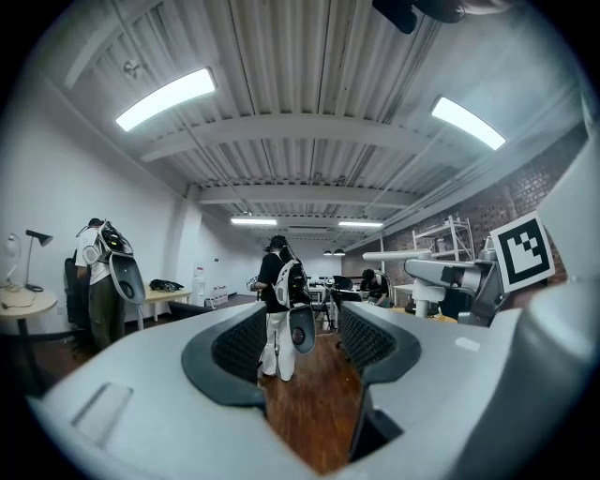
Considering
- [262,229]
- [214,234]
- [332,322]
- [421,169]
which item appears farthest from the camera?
[262,229]

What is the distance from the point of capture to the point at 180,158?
1.861 m

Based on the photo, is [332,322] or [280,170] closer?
[280,170]

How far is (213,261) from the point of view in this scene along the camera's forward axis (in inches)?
147.01

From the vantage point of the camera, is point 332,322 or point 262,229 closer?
point 332,322

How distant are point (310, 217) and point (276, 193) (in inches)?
80.32

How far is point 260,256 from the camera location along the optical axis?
524.8cm

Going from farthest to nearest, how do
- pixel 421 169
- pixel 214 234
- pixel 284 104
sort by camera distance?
1. pixel 214 234
2. pixel 421 169
3. pixel 284 104

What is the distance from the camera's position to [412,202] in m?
2.818

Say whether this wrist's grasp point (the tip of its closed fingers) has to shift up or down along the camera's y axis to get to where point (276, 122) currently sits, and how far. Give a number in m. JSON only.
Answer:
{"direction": "up", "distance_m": 1.324}

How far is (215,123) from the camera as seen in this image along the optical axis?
1315 millimetres

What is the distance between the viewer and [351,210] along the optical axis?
159.64 inches

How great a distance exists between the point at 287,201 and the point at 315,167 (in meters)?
0.886

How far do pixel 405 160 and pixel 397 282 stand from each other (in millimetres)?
3422

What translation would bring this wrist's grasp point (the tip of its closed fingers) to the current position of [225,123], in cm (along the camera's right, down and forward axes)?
(-93.2, -141.2, 120.7)

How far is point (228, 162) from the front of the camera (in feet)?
6.968

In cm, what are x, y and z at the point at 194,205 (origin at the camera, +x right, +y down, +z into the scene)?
(-240.7, -67.4, 269.5)

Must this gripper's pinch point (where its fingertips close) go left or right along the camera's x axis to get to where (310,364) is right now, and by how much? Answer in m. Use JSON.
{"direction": "right", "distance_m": 0.098}

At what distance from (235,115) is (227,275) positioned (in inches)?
183.55

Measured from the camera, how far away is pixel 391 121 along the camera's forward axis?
1284 mm

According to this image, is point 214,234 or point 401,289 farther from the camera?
point 214,234

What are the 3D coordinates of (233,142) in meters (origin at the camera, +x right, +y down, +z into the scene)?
(-0.979, -1.348, 1.701)

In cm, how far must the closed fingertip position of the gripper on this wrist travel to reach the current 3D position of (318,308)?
297.8

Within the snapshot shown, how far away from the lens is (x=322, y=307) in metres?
2.701

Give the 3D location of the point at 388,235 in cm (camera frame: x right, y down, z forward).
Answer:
(292.4, -0.3, 437.6)

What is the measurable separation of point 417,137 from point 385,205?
167.6 centimetres

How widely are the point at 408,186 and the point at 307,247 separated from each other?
3.748m
